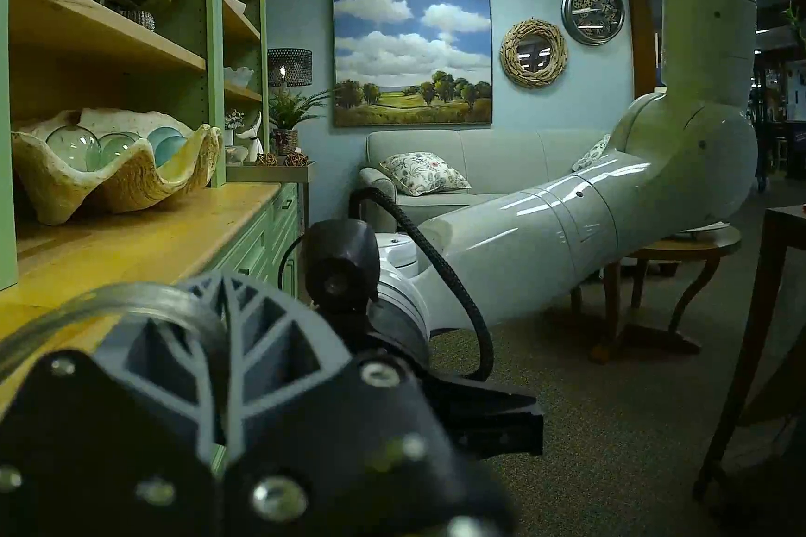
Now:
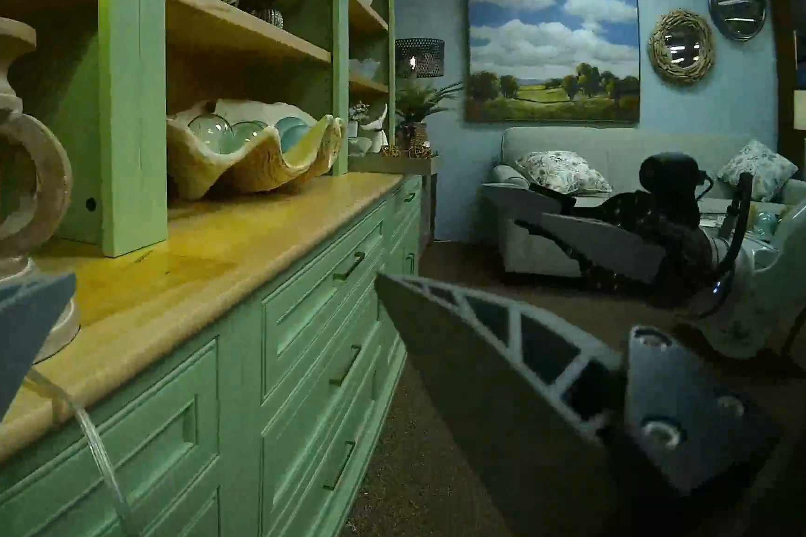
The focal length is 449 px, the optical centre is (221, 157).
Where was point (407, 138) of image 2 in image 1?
[281, 145]
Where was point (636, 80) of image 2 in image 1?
[488, 85]
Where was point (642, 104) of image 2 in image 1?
[495, 107]
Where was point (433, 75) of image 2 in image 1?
[302, 83]
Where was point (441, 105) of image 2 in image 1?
[311, 113]
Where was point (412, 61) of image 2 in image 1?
[282, 71]
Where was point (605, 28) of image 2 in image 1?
[459, 39]
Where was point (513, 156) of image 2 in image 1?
[378, 159]
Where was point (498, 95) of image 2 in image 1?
[361, 102]
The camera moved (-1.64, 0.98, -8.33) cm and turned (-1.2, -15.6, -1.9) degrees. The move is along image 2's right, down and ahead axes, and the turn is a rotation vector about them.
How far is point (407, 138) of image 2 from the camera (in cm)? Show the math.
In image 1: (281, 145)
Lens distortion: small
Corrected for the turn = (281, 145) rotated by (1.2, 15.6, 1.9) degrees = (414, 139)
Shift in x = 414 - 407 = 7 px, too small to triangulate
Depth ≈ 254.6 cm
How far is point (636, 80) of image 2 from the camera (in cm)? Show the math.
In image 1: (488, 85)
Lens distortion: too large to triangulate
Depth ≈ 270.6 cm
